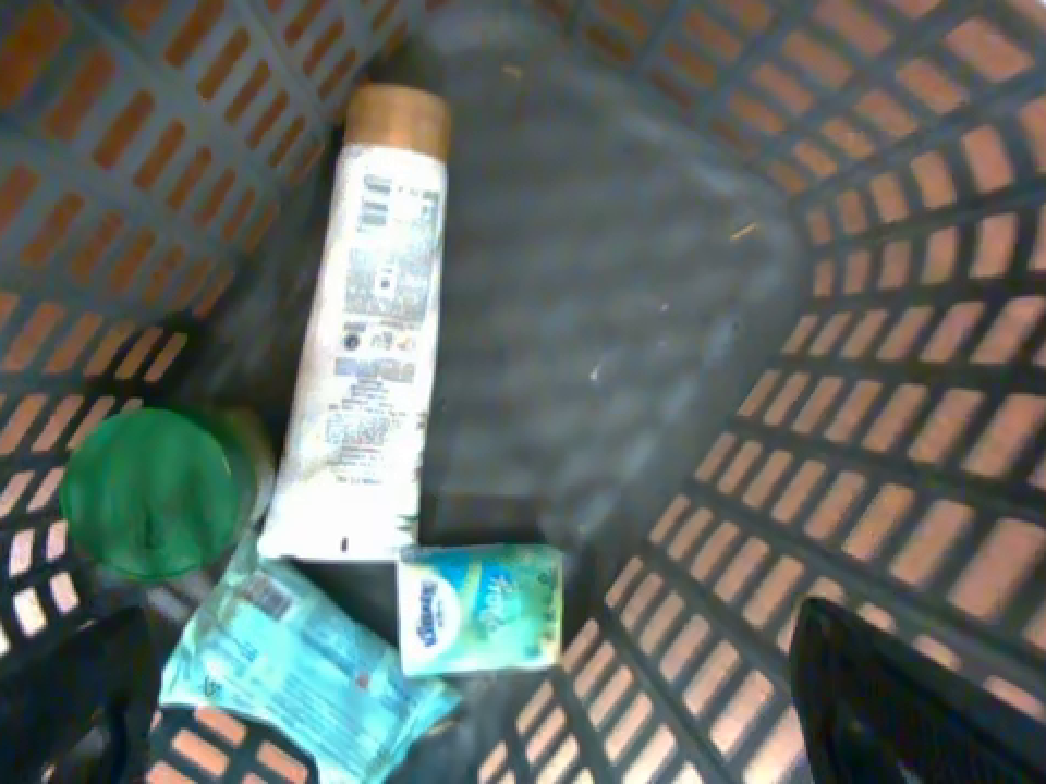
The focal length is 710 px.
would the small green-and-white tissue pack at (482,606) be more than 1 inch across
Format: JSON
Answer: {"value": true}
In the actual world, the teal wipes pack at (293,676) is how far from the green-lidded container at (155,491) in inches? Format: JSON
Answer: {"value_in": 4.2}
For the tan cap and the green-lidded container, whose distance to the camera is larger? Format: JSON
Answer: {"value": "tan cap"}
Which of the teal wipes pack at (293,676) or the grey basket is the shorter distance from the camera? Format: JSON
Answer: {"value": "grey basket"}
